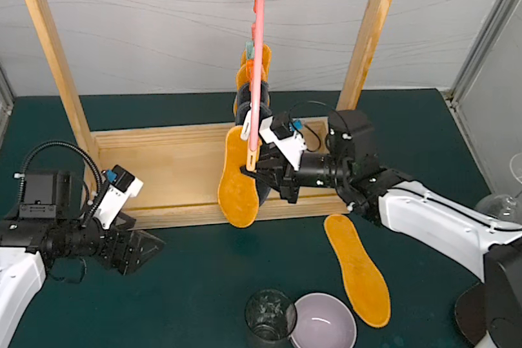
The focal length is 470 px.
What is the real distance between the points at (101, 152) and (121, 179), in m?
0.425
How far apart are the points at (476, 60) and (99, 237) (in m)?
0.996
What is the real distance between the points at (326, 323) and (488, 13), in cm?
79.7
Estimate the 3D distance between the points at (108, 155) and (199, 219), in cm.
28.5
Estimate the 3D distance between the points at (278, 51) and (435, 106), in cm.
44.4
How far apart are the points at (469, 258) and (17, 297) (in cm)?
50.6
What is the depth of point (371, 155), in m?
0.705
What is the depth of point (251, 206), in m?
0.876
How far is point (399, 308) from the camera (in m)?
0.882
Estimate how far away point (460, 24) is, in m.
1.124
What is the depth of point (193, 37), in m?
1.116
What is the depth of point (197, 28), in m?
1.114
